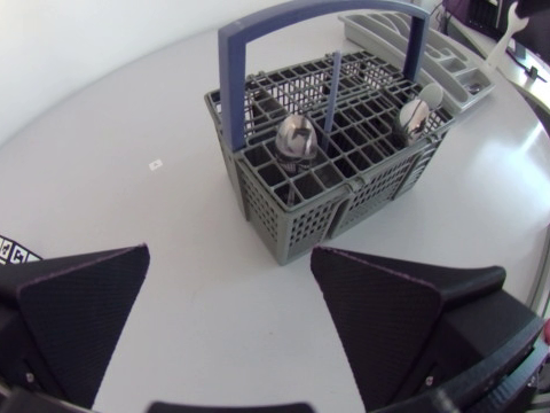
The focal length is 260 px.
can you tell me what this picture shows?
a gripper's two dark fingers are reaching toward a grey cutlery basket with a blue handle and some spoons in it, on a pale table with a grey tray behind.
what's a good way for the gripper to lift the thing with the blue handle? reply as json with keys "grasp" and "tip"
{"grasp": "close on the middle of the top bar of the handle", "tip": "lift straight up and keep it level so nothing falls out"}
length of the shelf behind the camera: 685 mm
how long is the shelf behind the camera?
the shelf behind the camera is 685 mm long.
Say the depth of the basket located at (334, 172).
Around 18.0 cm.
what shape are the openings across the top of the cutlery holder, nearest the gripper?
roughly square, like a grid
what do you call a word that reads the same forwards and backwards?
a palindrome
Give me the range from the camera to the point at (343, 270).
Around 8.8 cm.
